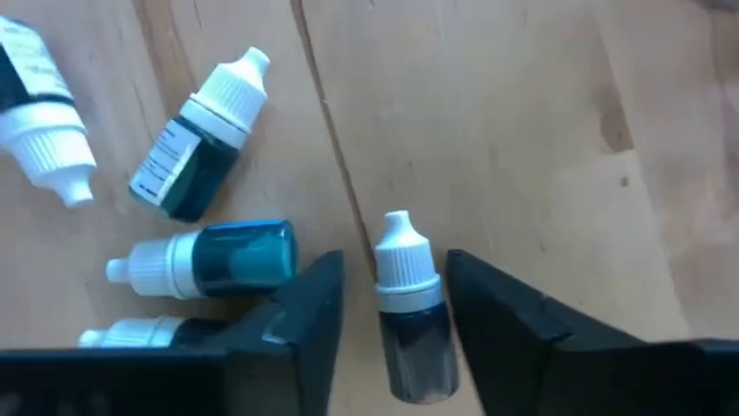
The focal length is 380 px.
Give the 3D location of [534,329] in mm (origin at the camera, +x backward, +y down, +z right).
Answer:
(-62, 20, 28)

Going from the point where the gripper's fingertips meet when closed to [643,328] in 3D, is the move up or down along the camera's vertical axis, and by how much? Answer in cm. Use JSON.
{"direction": "down", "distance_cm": 1.8}

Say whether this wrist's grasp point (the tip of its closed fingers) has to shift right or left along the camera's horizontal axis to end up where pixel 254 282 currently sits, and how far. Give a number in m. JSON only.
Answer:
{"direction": "left", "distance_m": 0.038}

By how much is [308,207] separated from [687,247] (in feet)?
0.377

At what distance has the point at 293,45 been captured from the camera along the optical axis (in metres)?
0.106

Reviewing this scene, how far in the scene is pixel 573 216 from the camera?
0.111m

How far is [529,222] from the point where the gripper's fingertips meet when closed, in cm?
4.0

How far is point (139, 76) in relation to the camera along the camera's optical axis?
0.340 ft

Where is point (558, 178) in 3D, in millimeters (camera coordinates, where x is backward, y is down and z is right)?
(-111, -9, 56)

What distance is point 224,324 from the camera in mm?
102

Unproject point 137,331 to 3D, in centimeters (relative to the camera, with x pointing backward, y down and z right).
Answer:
(-9.5, 3.1, -5.8)

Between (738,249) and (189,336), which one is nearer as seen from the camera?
(189,336)

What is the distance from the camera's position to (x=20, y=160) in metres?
0.091

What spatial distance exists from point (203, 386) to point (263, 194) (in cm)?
7.5

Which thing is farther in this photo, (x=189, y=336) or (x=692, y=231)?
(x=692, y=231)

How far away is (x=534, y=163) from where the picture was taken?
0.110 meters

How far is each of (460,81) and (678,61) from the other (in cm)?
6.7

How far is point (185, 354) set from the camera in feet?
0.116

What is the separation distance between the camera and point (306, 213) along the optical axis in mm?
107

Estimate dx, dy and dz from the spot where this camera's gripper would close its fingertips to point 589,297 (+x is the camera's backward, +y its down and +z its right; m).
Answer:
(-0.003, 0.008, 0.056)

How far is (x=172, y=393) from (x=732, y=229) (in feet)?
0.500

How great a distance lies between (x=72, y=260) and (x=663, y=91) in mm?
178

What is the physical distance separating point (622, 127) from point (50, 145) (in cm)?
15.5

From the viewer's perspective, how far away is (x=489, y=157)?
10.9 cm
